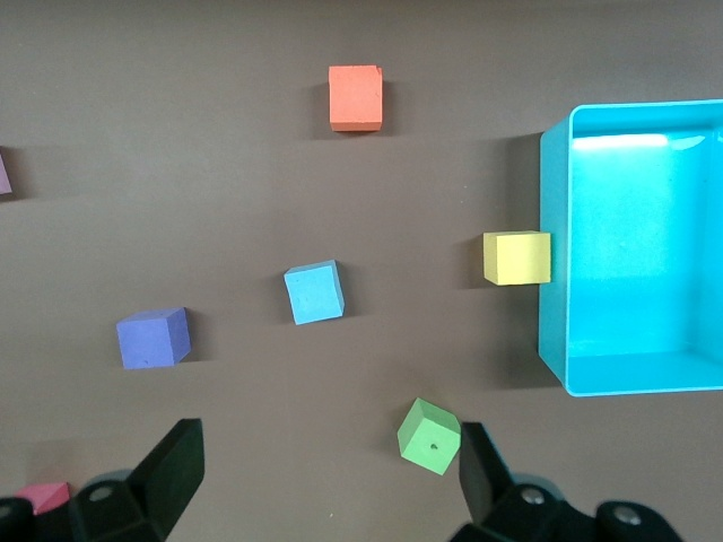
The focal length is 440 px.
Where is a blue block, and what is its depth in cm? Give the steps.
Location: (312, 285)
Edges: (309, 265), (320, 319)
Span in the image = sqrt((320 - 309)^2 + (319 - 265)^2) = 55 px
Physical span: about 6.6 cm
Distance = focal length * physical span / span in the image = 440 * 6.6 / 55 = 52.8 cm
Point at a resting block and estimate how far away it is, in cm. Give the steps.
Location: (430, 431)
Edges: (417, 463), (443, 410)
Span in the image = sqrt((443 - 417)^2 + (463 - 410)^2) = 59 px
Physical span: about 7.5 cm
Distance = focal length * physical span / span in the image = 440 * 7.5 / 59 = 55.9 cm
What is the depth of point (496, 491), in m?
0.113
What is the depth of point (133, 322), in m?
0.520
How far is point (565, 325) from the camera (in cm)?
49.0
